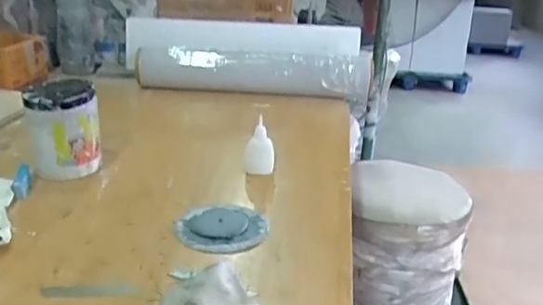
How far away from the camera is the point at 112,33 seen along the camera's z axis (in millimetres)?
1357

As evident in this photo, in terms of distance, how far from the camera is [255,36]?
4.483 feet

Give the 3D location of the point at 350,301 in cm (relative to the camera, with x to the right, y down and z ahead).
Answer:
(8.0, 15.3, 57.4)

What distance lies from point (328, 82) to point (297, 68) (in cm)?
7.7

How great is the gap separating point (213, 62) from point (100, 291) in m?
0.71

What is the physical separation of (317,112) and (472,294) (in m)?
0.91

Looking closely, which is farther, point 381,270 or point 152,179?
point 381,270

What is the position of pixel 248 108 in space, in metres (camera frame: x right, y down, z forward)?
(-0.047, -0.091, 1.155)

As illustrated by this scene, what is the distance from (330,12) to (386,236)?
4.655 feet

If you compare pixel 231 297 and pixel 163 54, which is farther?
pixel 163 54

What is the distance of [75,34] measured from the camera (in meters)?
1.29

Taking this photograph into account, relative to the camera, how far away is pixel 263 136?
2.740 feet

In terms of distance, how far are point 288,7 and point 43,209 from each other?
839mm

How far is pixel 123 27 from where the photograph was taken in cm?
134.6

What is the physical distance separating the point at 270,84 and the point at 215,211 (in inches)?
21.26

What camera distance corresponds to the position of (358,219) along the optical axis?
3.608ft

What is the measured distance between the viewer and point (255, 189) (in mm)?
824

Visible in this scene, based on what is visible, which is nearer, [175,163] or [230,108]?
[175,163]

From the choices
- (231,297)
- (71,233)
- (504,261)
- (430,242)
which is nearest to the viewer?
(231,297)

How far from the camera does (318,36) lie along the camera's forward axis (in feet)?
4.51

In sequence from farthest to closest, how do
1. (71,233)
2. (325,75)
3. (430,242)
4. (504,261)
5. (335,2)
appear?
(335,2), (504,261), (325,75), (430,242), (71,233)

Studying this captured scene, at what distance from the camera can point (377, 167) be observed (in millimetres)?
1332

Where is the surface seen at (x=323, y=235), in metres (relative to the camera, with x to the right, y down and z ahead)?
(0.065, 0.104, 0.704)
